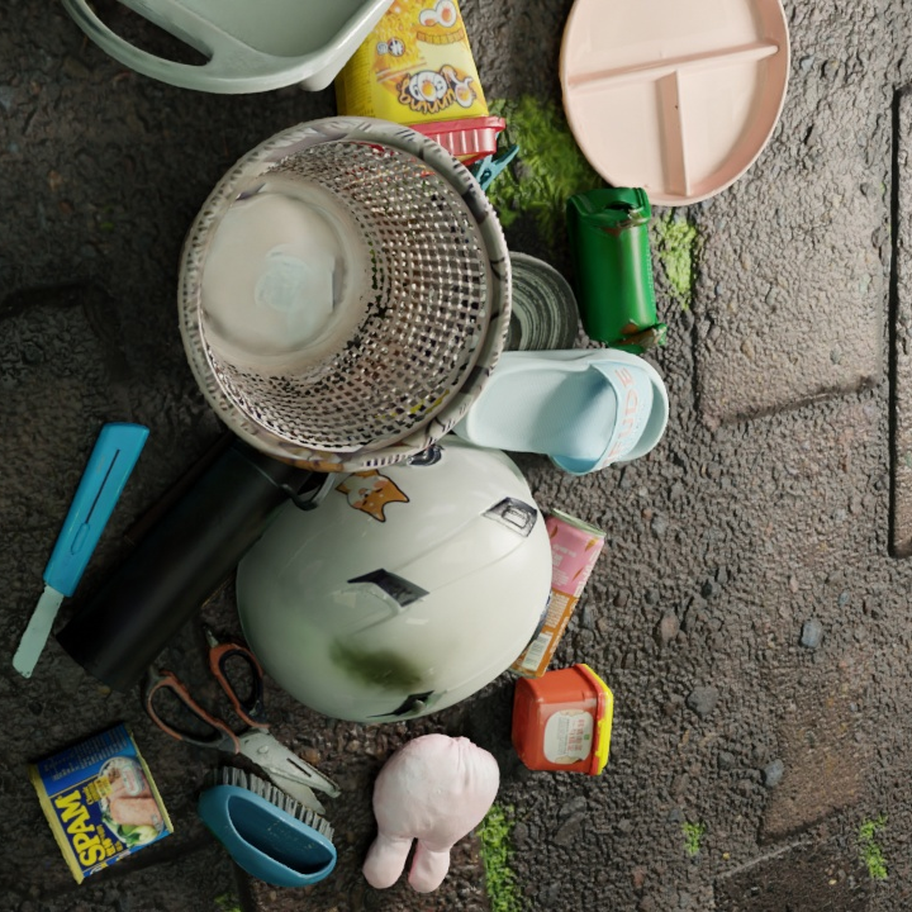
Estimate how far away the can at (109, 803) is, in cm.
92.7
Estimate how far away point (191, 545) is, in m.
0.838
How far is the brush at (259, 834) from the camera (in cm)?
98.4
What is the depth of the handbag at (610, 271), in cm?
96.2
